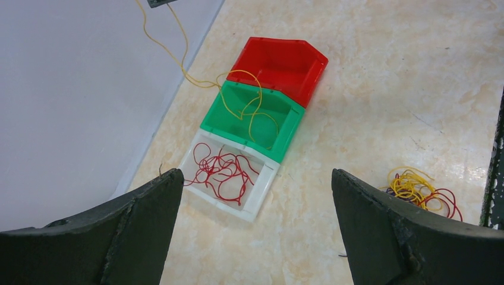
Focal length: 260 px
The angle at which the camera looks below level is 55 deg.
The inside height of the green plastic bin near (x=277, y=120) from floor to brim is 8 centimetres.
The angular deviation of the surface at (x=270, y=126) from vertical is 89 deg.
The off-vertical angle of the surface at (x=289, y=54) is 9 deg.
